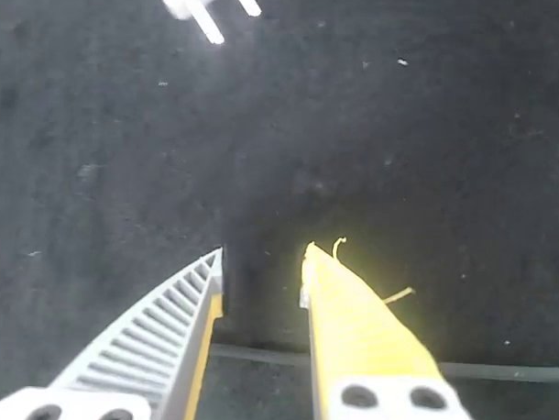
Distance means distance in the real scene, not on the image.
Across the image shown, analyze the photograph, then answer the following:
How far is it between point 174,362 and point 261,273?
5.7 centimetres

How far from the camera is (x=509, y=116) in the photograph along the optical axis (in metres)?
0.133

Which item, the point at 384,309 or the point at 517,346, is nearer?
the point at 384,309

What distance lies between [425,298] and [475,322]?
19mm

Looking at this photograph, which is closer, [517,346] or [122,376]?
[122,376]

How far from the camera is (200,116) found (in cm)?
13.1

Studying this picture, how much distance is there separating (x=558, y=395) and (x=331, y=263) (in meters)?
0.101

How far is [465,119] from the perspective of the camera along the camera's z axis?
13.3 centimetres

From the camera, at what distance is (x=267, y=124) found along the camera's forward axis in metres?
0.132

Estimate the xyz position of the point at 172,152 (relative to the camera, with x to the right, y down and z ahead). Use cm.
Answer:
(-3.4, -1.8, 13.2)

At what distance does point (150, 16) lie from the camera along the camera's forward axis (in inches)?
4.98

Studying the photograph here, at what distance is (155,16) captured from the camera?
127mm

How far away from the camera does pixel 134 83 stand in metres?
0.129

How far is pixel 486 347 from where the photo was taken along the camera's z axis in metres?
0.143

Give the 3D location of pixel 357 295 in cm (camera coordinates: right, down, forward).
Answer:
(1.9, 2.1, 10.2)

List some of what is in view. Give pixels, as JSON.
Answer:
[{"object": "plug", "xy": [183, 2]}]

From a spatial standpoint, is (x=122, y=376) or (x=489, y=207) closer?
(x=122, y=376)
